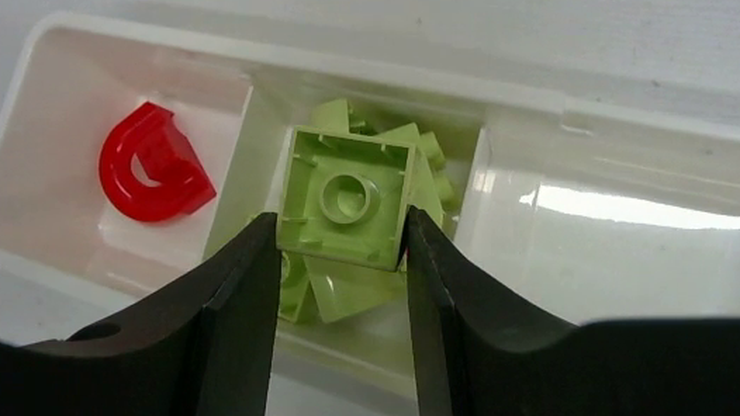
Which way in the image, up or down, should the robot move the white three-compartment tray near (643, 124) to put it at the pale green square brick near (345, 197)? down
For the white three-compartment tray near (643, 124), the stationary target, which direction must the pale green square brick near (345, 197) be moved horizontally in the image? right
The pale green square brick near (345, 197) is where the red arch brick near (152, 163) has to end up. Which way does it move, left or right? right
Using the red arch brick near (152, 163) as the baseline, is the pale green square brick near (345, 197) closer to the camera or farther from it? closer
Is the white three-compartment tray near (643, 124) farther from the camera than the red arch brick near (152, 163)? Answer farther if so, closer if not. closer
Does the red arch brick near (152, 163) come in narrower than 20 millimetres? no
